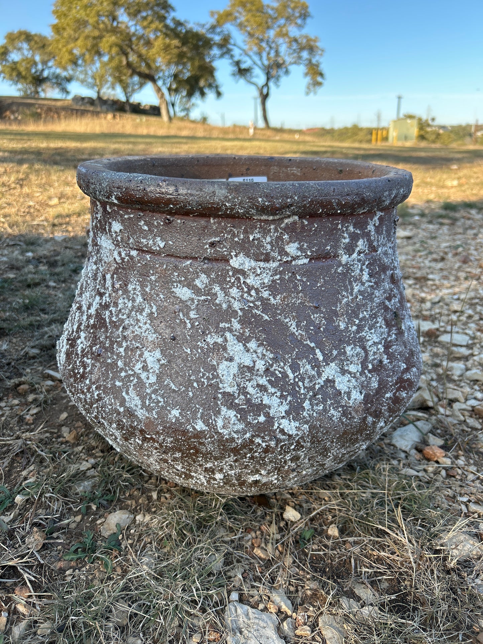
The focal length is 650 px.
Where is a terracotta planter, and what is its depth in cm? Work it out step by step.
Location: (241, 315)
Endpoints: (64, 334), (403, 300)
Apparent size = √((403 - 64)² + (334 - 300)²) = 341 px
Physical size ≈ 38.7 cm
Distance from the camera = focal length · physical size / apparent size = 650 · 38.7 / 341 = 73.8 cm
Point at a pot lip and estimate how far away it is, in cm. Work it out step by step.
Location: (245, 193)
Endpoints: (77, 183), (409, 193)
Apparent size = √((409 - 77)² + (193 - 183)²) = 332 px
Physical size ≈ 35.9 cm
Distance from the camera = focal length · physical size / apparent size = 650 · 35.9 / 332 = 70.3 cm
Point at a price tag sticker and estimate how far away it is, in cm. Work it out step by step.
Location: (249, 179)
Endpoints: (228, 179), (266, 179)
Apparent size = 266 - 228 = 38 px
Physical size ≈ 5.9 cm
Distance from the camera = focal length · physical size / apparent size = 650 · 5.9 / 38 = 100.9 cm
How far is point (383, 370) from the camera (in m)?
0.773
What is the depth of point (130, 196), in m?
0.712
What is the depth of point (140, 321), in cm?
74.9
